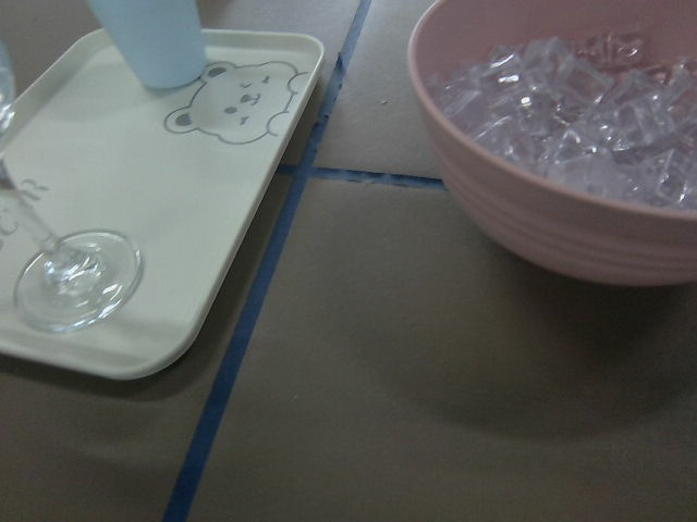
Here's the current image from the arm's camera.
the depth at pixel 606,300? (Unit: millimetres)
256 mm
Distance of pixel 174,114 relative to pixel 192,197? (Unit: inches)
3.7 in
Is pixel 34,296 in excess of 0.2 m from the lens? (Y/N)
Y
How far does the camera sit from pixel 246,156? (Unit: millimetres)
335 mm
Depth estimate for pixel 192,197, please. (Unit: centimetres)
31.7 cm
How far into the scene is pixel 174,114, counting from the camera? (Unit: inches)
14.7 in
